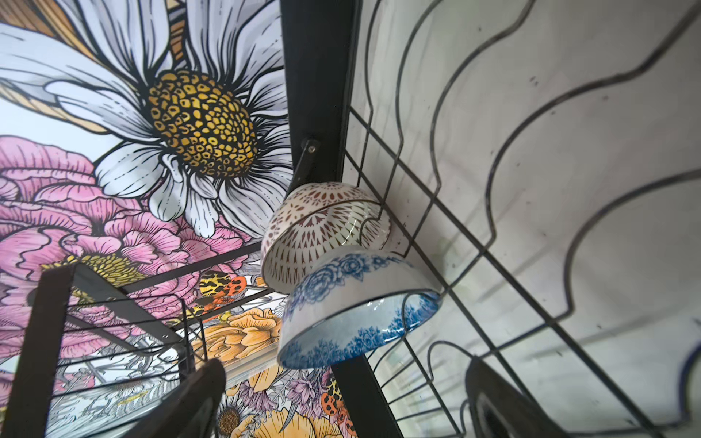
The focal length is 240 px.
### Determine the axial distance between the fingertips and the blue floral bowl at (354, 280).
About 4.5 cm, forward only.

